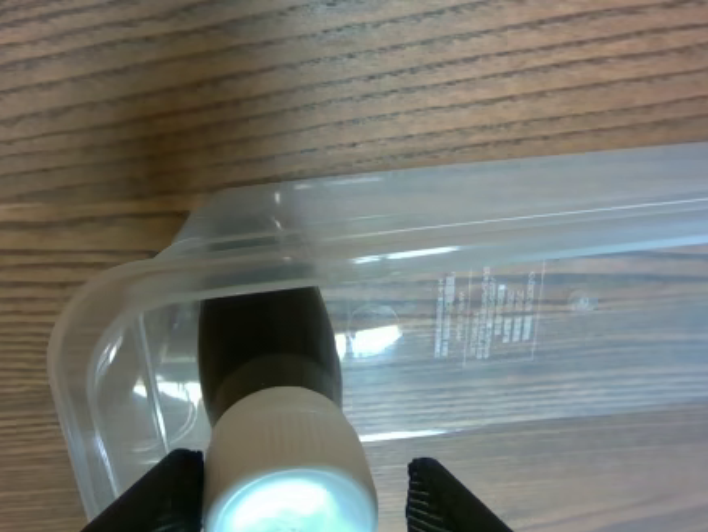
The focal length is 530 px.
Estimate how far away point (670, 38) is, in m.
0.170
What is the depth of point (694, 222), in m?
0.198
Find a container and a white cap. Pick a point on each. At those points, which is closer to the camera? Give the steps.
Container: at (571, 293), depth ≈ 20.6 cm
White cap: at (288, 479), depth ≈ 8.2 cm
Compare the depths: 8.2 < 20.6
Answer: white cap
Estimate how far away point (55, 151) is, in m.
0.169
